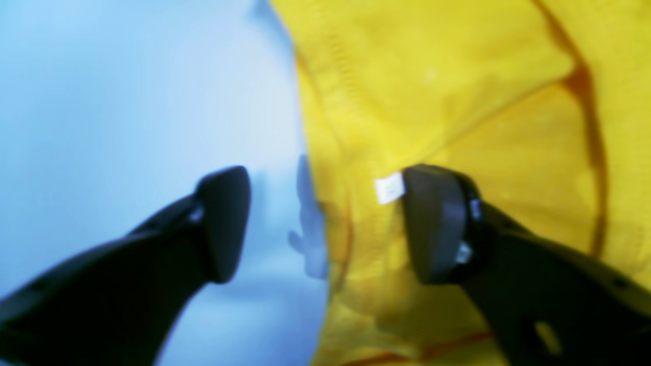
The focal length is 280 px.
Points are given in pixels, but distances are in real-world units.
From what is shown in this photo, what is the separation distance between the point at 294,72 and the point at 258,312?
0.465 feet

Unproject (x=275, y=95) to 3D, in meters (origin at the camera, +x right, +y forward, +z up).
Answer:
(-0.025, 0.128, 0.042)

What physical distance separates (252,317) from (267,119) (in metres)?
0.125

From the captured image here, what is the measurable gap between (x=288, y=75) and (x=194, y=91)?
52 millimetres

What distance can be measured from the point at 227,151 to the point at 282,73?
0.049 meters

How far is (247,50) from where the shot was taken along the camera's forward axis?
4.92 inches

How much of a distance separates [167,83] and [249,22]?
0.184 ft

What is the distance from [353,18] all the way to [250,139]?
7.2 centimetres

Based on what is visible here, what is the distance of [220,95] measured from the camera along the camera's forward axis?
13.5cm

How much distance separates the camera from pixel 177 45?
134 millimetres

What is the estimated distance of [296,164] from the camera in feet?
0.445

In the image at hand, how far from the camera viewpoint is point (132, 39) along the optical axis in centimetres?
14.0

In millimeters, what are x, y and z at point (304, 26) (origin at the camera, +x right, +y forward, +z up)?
(-11, 111, 65)

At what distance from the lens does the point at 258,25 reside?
12.1cm

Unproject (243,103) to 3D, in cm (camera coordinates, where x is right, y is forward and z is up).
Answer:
(-4.2, 13.3, 4.0)

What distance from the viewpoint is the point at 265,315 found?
170mm

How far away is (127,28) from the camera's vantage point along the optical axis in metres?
0.139

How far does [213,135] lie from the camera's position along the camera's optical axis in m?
0.143
